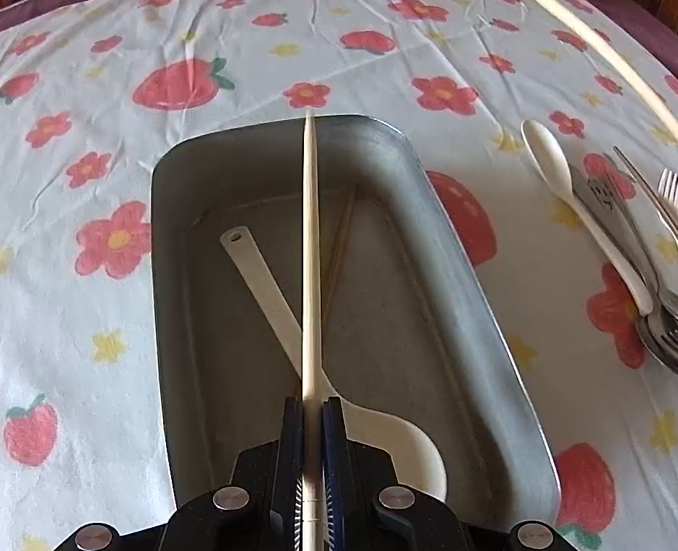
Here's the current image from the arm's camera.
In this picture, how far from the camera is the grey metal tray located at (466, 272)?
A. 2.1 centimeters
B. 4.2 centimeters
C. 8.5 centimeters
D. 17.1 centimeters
D.
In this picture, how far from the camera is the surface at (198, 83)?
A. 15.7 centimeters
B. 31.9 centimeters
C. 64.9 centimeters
B.
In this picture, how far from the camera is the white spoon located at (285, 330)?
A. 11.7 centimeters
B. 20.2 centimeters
B.
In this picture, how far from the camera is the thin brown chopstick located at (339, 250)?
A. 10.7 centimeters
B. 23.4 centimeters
B.
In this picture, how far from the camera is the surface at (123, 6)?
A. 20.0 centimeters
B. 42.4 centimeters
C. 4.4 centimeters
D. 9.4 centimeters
B.
